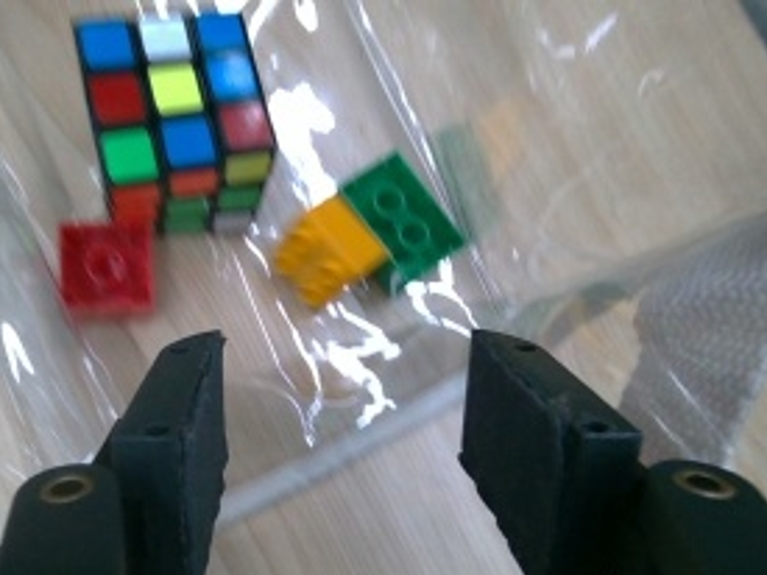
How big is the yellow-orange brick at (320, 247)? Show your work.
True span ≈ 2.9 cm
Endpoints: (299, 221), (350, 284)
Span in the image = √((350 − 299)² + (284 − 221)²) = 81 px
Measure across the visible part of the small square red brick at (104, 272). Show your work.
True span ≈ 3.1 cm
Endpoints: (59, 272), (152, 272)
Span in the image = 152 − 59 = 93 px
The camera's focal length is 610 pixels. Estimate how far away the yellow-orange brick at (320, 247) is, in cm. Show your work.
Distance = focal length × true span / span in the image = 610 × 2.9 / 81 = 21.8 cm
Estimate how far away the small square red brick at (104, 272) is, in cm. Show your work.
Distance = focal length × true span / span in the image = 610 × 3.1 / 93 = 20.3 cm
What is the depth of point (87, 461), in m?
0.218
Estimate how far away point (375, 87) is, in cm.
27.2
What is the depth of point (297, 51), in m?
0.269
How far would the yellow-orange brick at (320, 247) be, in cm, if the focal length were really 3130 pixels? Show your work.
Distance = focal length × true span / span in the image = 3130 × 2.9 / 81 = 112.1 cm
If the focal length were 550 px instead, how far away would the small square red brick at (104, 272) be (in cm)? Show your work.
Distance = focal length × true span / span in the image = 550 × 3.1 / 93 = 18.3 cm
